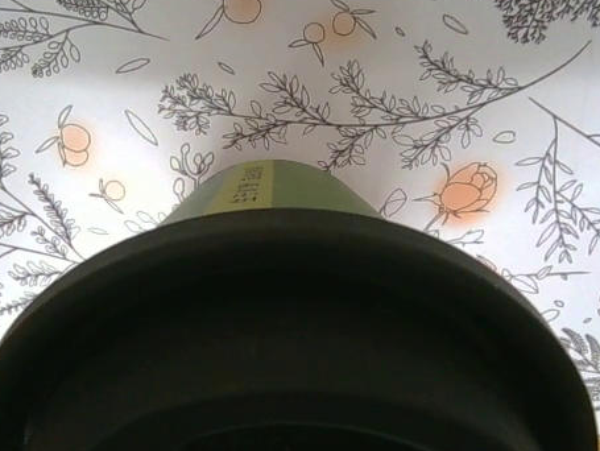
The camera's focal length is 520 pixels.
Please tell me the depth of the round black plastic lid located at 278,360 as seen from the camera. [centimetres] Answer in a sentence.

The distance from the camera to the round black plastic lid located at 278,360 is 5.4 cm.

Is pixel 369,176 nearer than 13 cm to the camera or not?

no

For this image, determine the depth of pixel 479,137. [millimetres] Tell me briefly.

Looking through the camera, pixel 479,137 is about 171 mm away.

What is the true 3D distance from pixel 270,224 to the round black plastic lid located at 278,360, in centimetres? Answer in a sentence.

Measured in 3D, the distance from pixel 270,224 to the round black plastic lid located at 278,360 is 1.6 cm.

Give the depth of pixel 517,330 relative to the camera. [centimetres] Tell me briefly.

The camera sees pixel 517,330 at a depth of 6.6 cm.

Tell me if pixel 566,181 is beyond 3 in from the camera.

yes

